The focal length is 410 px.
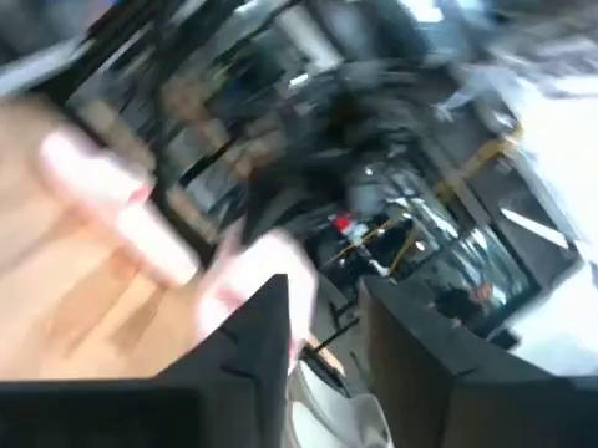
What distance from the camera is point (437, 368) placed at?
2.41 inches

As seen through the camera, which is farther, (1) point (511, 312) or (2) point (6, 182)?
(1) point (511, 312)

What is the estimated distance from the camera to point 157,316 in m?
0.471

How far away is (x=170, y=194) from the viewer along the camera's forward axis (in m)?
0.653

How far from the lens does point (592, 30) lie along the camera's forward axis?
2.761 m

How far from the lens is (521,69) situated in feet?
11.623

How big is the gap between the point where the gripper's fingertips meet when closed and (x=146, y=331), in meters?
0.381

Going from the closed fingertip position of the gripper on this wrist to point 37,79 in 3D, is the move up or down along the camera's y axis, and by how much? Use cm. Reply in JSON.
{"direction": "up", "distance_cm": 21.1}

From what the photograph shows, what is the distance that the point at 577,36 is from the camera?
2.896m

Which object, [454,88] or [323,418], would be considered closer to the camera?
[323,418]

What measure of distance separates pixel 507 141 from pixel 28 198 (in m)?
4.597

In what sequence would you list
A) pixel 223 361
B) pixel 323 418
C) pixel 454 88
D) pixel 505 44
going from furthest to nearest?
pixel 454 88 → pixel 505 44 → pixel 323 418 → pixel 223 361

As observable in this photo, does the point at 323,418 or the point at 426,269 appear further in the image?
the point at 426,269

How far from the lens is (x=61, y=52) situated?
54.0 cm

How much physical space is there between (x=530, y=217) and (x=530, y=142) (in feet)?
2.566

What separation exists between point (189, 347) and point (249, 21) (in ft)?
10.661

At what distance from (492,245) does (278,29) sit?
3.095 meters

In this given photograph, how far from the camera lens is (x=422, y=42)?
3.749m

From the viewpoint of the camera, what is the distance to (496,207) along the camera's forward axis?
14.256 ft

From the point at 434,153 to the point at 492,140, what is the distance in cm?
61.1

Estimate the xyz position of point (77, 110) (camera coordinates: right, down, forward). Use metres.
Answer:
(-0.351, -0.181, 0.635)

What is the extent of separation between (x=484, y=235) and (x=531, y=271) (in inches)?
24.73

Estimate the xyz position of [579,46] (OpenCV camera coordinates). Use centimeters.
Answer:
(204.9, -129.4, 294.0)

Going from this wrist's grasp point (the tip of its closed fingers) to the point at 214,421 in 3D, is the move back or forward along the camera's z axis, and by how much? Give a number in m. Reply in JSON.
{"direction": "back", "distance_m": 0.068}

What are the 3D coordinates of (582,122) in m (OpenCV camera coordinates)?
(2.399, -0.859, 3.419)

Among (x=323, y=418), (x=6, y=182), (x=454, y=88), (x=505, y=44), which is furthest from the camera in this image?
(x=454, y=88)

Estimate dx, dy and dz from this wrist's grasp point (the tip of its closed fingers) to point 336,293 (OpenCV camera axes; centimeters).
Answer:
(42.9, 78.4, 461.7)
